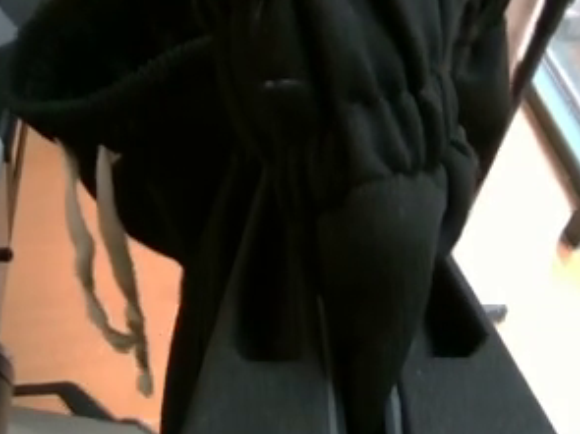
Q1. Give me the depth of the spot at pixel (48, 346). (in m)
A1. It's 1.25m away.

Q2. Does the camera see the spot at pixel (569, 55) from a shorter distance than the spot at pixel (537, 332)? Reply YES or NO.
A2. NO

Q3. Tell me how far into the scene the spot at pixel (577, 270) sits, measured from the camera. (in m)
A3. It's 1.44m away.

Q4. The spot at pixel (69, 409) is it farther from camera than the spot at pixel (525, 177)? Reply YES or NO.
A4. NO

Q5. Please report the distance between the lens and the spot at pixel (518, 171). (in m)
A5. The depth is 1.62m.

